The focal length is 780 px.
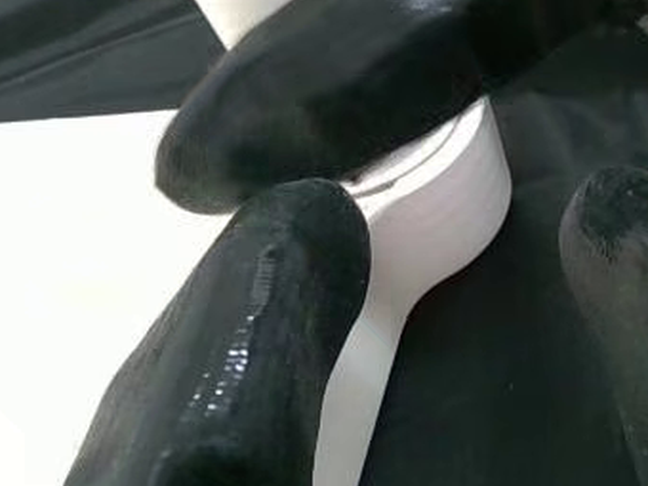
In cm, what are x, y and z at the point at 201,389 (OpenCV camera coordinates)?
(-1.0, 1.2, 6.8)

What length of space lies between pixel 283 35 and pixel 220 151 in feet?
0.06

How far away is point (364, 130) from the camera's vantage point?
0.10 metres

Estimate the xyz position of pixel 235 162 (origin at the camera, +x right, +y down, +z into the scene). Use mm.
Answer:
(-12, -12, 111)

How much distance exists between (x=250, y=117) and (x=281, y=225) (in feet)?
0.10

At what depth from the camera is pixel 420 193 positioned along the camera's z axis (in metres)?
0.16

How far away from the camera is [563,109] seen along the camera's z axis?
0.716 feet

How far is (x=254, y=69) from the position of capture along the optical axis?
0.346 feet

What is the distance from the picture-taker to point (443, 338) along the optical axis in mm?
183

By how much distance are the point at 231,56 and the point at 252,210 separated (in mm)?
36

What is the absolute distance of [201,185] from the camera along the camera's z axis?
11.7 centimetres

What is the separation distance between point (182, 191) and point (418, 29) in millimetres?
47

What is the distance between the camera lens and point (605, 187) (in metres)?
0.09

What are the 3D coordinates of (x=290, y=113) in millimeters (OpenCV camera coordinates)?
(-4, -18, 104)

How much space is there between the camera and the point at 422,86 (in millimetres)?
100

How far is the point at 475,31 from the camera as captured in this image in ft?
0.31
